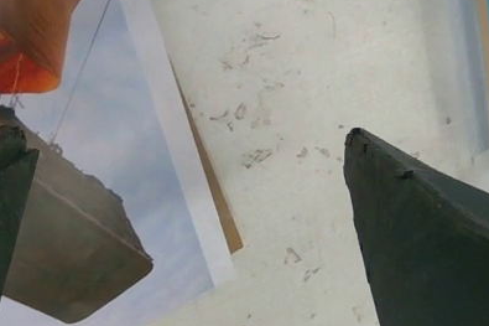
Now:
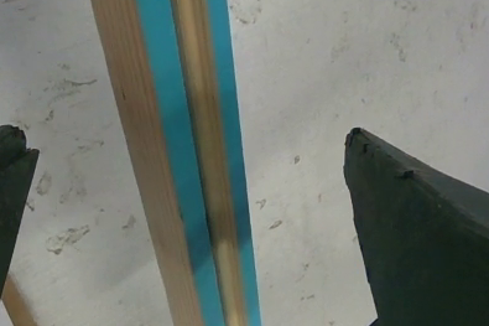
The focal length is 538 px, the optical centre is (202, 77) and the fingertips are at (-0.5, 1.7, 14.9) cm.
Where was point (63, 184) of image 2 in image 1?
[254, 113]
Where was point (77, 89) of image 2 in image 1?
[265, 42]
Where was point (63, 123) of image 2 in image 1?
[255, 67]
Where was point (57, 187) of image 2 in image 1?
[249, 115]
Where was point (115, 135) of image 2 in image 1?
[293, 80]
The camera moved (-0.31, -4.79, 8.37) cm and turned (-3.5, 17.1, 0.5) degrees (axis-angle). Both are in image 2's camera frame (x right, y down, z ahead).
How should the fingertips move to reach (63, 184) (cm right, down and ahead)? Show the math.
In image 1: (254, 113)
Lens distortion: small
Without the rotation = (254, 113) rotated by (3.5, -17.1, -0.5) degrees = (92, 80)
Parallax in y = 80 - 184 = -104 px
Pixels from centre = 80 - 77 = 3 px
Depth = (focal length * move down - pixels from centre * move ahead) / parallax = (538 * (-4.79) - 3 * 8.37) / (-104) = (-2577.02 - 25.11) / (-104) = -2602.13 / (-104) = 25.0 cm
Right of the camera = (x - centre x) * depth / focal length = (63 - 202) * 25.0 / 538 = -6.5 cm
Down from the camera = (y - centre y) * depth / focal length = (184 - 77) * 25.0 / 538 = 5.0 cm
From the fingertips = (right, down, depth) - fingertips = (-6.5, 5.0, 25.0) - (-0.5, 1.7, 14.9) = (-6.0, 3.3, 10.1) cm
Between the fingers? no
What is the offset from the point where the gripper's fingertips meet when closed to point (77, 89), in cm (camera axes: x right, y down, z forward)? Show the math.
In image 1: (265, 42)
Lens distortion: small
Without the rotation = (265, 42) rotated by (3.5, -17.1, -0.5) degrees = (102, 8)
Parallax in y = 8 - 89 = -81 px
Pixels from centre = 8 - 77 = -69 px
Depth = (focal length * move down - pixels from centre * move ahead) / parallax = (538 * (-4.79) - (-69) * 8.37) / (-81) = (-2577.02 - (-577.53)) / (-81) = -1999.49 / (-81) = 24.7 cm
Right of the camera = (x - centre x) * depth / focal length = (77 - 202) * 24.7 / 538 = -5.7 cm
Down from the camera = (y - centre y) * depth / focal length = (89 - 77) * 24.7 / 538 = 0.6 cm
From the fingertips = (right, down, depth) - fingertips = (-5.7, 0.6, 24.7) - (-0.5, 1.7, 14.9) = (-5.2, -1.1, 9.8) cm
Between the fingers? no
